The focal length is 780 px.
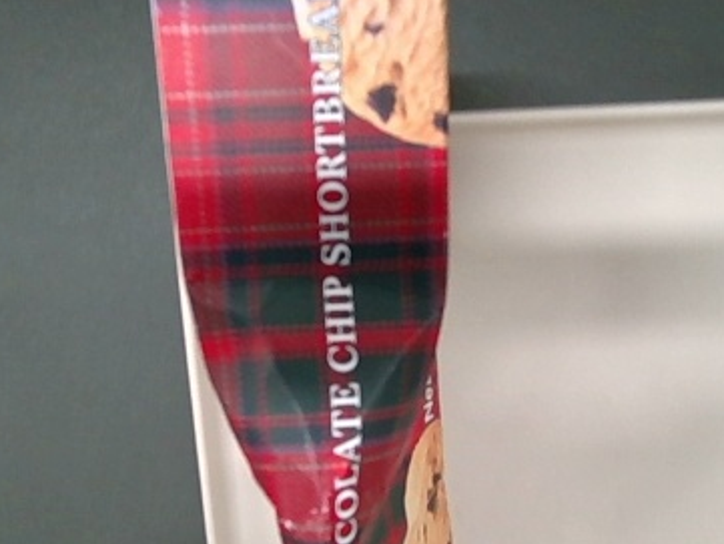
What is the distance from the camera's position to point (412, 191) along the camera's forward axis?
0.363 feet

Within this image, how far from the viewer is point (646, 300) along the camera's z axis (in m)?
0.27

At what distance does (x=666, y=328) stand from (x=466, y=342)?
72 mm

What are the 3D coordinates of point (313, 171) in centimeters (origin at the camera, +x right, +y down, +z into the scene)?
(-0.7, -1.4, 11.0)

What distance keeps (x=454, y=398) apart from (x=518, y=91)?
11.0 centimetres

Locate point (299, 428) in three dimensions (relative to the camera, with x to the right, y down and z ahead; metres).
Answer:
(-0.009, 0.023, 0.113)

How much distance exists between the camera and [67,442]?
297mm

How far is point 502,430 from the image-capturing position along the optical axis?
0.28 metres

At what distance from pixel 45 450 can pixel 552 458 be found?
19.2 cm

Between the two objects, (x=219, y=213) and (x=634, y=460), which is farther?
(x=634, y=460)

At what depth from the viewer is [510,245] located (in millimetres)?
273

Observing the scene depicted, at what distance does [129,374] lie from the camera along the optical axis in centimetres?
29.2

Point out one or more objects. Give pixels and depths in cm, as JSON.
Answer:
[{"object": "box", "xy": [325, 237], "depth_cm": 11.1}, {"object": "tray", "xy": [716, 398], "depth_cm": 27.2}]

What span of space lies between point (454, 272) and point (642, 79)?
9.1cm

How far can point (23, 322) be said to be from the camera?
29.3cm

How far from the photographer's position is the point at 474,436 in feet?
0.92

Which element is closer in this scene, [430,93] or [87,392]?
[430,93]
